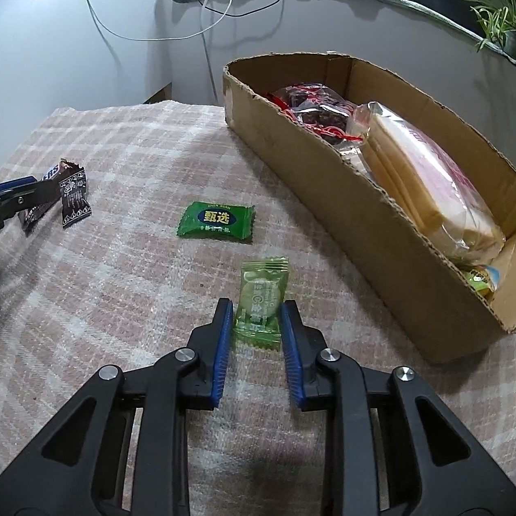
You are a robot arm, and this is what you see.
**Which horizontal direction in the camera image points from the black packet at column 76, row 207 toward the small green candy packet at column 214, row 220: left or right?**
right

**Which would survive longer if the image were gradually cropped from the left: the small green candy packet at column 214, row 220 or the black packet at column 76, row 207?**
the small green candy packet

